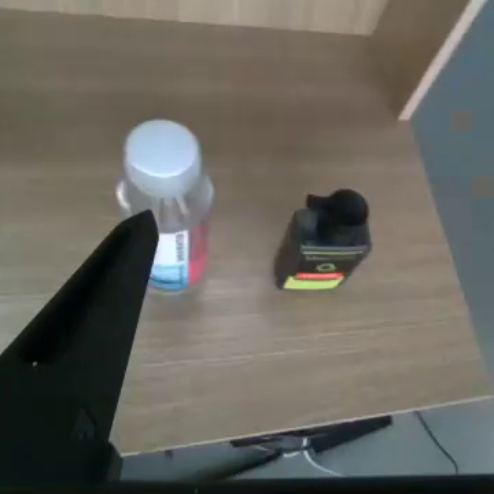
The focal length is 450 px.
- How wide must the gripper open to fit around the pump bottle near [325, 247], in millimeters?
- The breadth of the pump bottle near [325, 247] is about 76 millimeters.
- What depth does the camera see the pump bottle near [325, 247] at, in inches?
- The estimated depth of the pump bottle near [325, 247] from the camera is 14.4 inches.
